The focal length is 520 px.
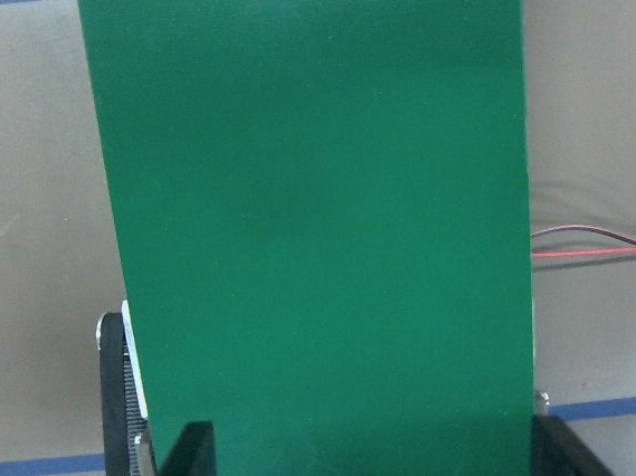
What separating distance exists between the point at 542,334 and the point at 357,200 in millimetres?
149

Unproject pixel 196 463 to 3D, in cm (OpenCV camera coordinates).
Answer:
(-3.0, 5.5, 12.7)

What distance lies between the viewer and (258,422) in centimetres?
20.0

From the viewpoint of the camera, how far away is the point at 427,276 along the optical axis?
0.189m

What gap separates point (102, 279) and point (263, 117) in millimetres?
140

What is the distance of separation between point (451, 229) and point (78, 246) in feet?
0.604

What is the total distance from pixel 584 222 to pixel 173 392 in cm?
20.9

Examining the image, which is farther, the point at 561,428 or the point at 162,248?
the point at 162,248

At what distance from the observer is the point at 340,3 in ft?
0.567

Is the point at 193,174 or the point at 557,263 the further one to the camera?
the point at 557,263

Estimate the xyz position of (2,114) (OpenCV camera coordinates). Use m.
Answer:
(-0.151, -0.059, 0.252)

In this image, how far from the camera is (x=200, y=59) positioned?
0.176m

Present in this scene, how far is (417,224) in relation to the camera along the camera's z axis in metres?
0.186

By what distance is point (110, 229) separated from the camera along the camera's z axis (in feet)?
0.856

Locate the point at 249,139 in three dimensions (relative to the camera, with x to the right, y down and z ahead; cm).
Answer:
(-2.4, -3.4, 18.1)

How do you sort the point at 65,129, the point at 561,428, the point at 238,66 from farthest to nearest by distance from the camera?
the point at 65,129 > the point at 238,66 > the point at 561,428

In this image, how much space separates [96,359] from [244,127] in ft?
0.539

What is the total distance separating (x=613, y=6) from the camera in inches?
9.48

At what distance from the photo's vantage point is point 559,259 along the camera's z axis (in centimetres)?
26.2

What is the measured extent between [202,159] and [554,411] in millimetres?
228

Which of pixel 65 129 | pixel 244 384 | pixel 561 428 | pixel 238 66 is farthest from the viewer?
pixel 65 129

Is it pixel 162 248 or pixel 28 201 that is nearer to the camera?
pixel 162 248

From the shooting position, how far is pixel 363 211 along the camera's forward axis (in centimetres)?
18.5
